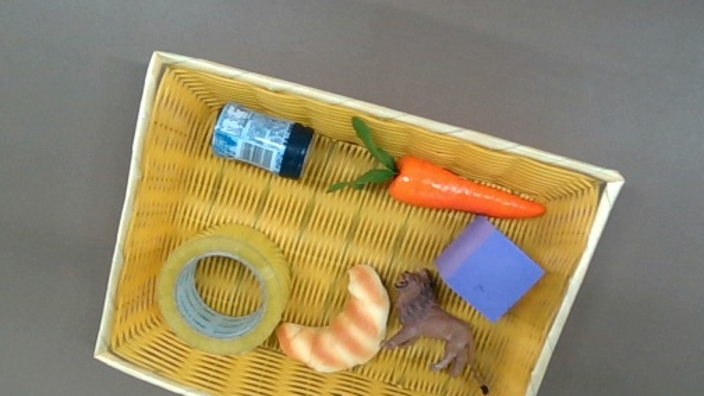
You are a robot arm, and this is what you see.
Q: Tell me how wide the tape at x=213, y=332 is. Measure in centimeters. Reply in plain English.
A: About 11.8 centimetres, judging by the image.
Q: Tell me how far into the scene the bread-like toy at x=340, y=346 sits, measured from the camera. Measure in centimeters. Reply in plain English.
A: About 49.7 centimetres.
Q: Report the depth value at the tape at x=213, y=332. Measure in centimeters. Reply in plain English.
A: Roughly 49.0 centimetres from the viewpoint.
